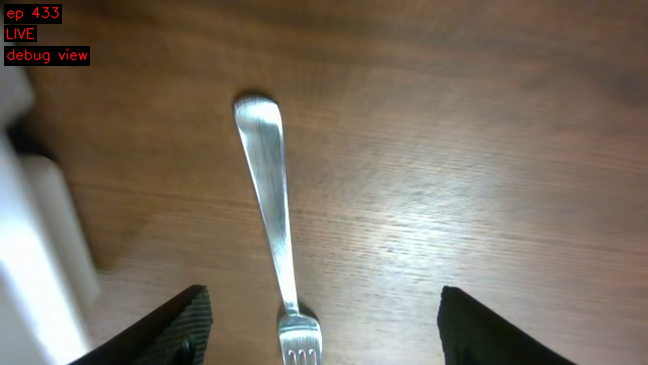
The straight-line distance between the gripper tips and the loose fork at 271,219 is 7 cm.
